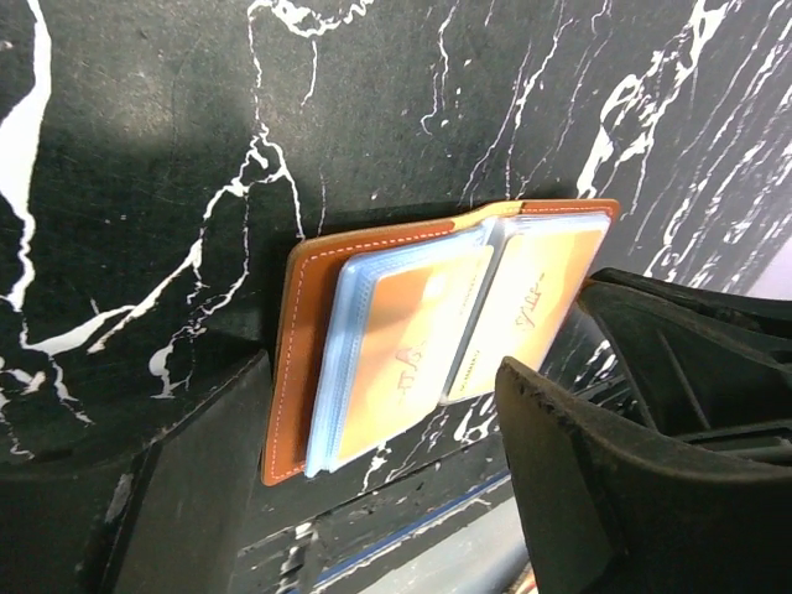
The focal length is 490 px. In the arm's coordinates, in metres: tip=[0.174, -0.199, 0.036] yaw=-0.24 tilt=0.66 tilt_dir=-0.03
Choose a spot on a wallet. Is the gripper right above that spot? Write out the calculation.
Wallet: pixel (384, 300)
Spot straight below the gripper: (368, 349)
Offset right in the image ≈ 0.006 m
Offset up in the image ≈ 0.018 m
Image right, in the arm's axes = (cos(yaw), sin(yaw)) = (cos(-0.24), sin(-0.24)) = (0.971, -0.238)
Image up, in the arm's axes = (-sin(yaw), cos(yaw)) = (0.238, 0.971)
Move = offset right × image right + offset up × image up = 0.006 × (0.971, -0.238) + 0.018 × (0.238, 0.971) = (0.010, 0.016) m
Goal = tip + move = (0.174, -0.199) + (0.010, 0.016) = (0.184, -0.183) m
Distance to move = √(0.010² + 0.016²) = 0.019 m
Lined up (within 0.02 m)? 0.019 < 0.02, so yes
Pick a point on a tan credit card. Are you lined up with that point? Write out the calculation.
Tan credit card: pixel (542, 266)
Spot straight below the gripper: (368, 349)
Offset right in the image ≈ 0.082 m
Offset up in the image ≈ -0.005 m (as if seen from straight overhead; perspective puts the point's pixel above the landing spot)
Image right, in the arm's axes = (cos(yaw), sin(yaw)) = (cos(-0.24), sin(-0.24)) = (0.971, -0.238)
Image up, in the arm's axes = (-sin(yaw), cos(yaw)) = (0.238, 0.971)
Move = offset right × image right + offset up × image up = 0.082 × (0.971, -0.238) + (-0.005) × (0.238, 0.971) = (0.078, -0.024) m
Goal = tip + move = (0.174, -0.199) + (0.078, -0.024) = (0.252, -0.223) m
Distance to move = √(0.078² + (-0.024)²) = 0.082 m
Lined up (within 0.02 m)? 0.082 ≥ 0.02, so no
